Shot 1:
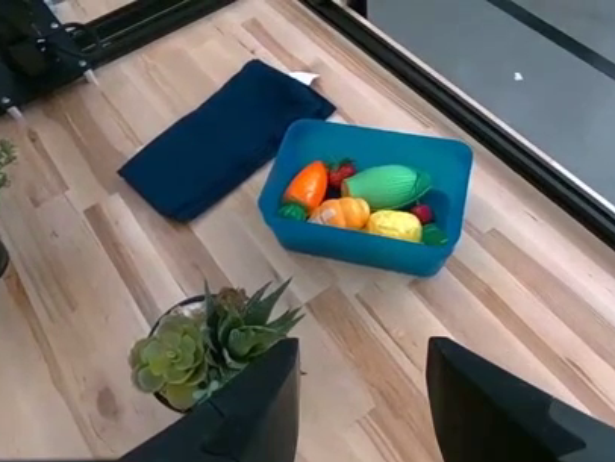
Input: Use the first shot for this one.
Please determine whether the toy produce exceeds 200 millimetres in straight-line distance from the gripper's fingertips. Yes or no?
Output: Yes
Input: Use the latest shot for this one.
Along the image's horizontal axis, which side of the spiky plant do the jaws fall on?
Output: Right
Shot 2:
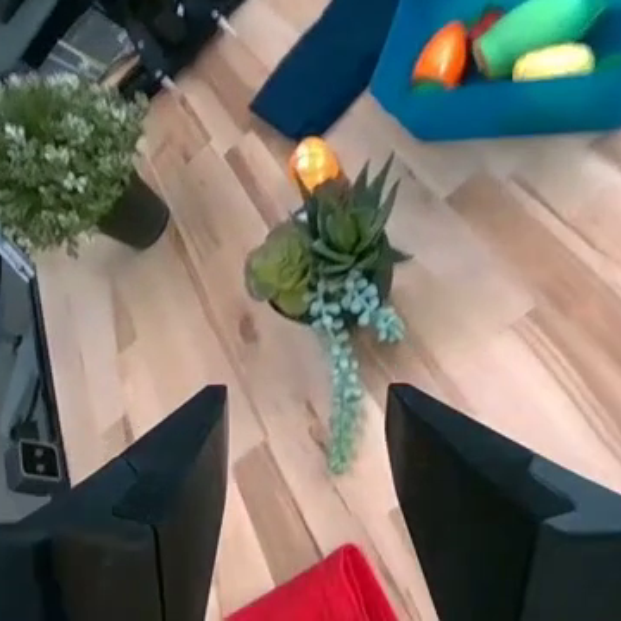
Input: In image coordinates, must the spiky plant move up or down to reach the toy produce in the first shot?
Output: Up
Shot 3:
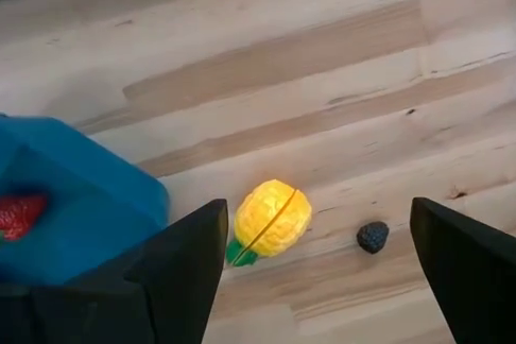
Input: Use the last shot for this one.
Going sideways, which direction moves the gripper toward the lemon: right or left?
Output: Left
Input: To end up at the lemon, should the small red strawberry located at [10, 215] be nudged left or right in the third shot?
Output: Right
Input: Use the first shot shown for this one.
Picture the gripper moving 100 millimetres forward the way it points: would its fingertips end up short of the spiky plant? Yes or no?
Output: Yes
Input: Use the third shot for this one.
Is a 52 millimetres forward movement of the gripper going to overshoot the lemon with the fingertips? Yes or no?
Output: No
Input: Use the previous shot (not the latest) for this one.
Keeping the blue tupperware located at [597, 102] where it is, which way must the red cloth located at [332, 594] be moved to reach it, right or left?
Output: Right
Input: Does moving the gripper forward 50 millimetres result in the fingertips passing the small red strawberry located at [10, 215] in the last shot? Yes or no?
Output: No
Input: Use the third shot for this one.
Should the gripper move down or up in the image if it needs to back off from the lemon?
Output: Up
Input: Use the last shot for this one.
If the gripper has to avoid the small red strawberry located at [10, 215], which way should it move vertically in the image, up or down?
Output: Up
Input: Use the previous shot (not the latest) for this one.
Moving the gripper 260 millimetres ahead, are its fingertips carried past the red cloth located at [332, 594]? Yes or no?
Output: Yes
